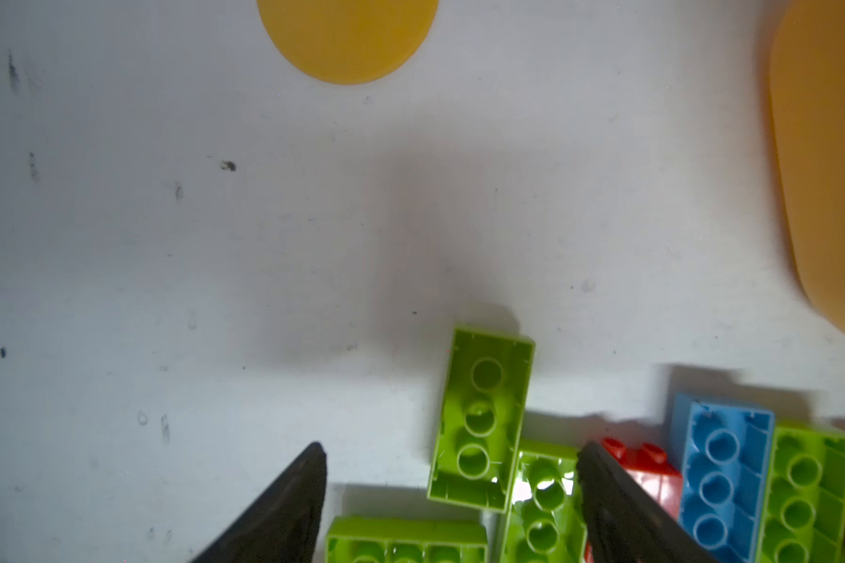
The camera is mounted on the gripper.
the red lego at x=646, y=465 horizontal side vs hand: right
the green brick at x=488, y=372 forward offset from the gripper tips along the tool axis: 3.4 cm
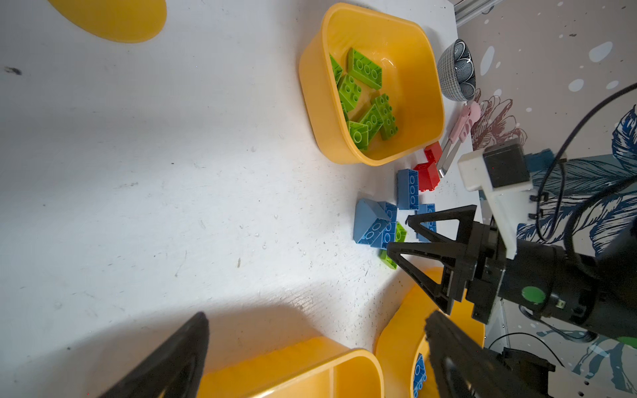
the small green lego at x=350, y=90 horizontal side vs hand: right
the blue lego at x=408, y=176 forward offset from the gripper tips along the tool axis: 27.8 cm
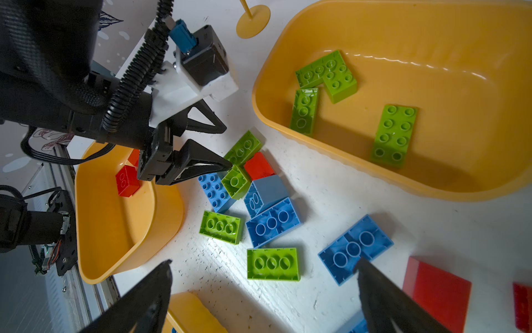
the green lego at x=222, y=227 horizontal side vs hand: left
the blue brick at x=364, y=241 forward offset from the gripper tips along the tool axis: 7.0 cm
